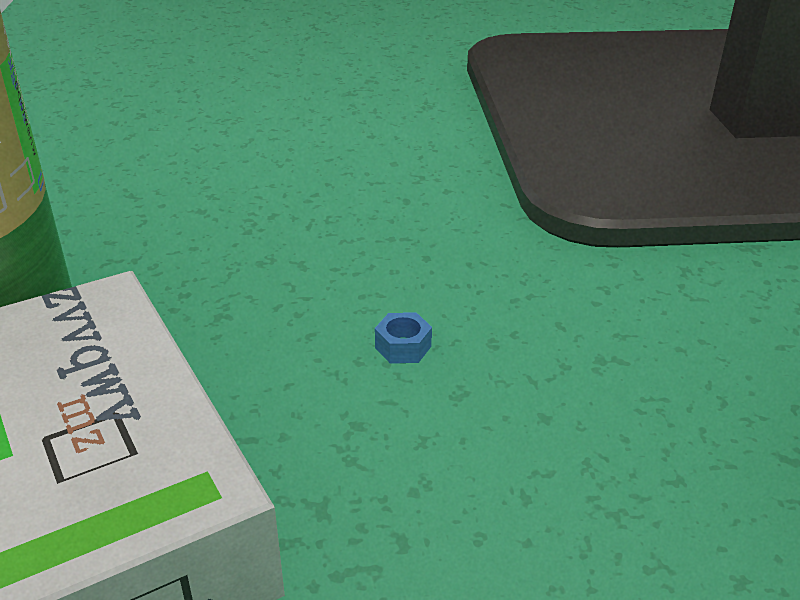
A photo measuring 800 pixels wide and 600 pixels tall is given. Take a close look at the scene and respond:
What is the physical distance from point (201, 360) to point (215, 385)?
11 mm

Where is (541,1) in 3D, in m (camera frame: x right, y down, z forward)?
(0.076, -0.160, 0.467)

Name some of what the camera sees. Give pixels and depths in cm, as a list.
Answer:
- nut [403, 330]: 23.0 cm

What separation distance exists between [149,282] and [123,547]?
0.121m

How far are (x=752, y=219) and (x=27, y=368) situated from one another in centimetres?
20.7

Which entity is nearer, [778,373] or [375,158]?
[778,373]

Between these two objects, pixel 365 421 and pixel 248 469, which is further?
pixel 365 421

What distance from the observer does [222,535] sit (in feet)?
0.485

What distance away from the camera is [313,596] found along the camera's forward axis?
0.547ft

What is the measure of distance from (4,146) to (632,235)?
17.4 centimetres

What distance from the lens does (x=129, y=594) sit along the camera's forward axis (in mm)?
144

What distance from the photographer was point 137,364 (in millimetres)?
180

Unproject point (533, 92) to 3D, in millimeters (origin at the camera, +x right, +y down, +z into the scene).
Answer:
(52, -81, 341)

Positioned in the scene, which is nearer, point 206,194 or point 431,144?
point 206,194

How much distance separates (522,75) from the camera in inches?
13.98

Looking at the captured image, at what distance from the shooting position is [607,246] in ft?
0.877

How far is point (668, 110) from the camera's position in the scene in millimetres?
328

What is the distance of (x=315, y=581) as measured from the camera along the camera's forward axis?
0.556ft
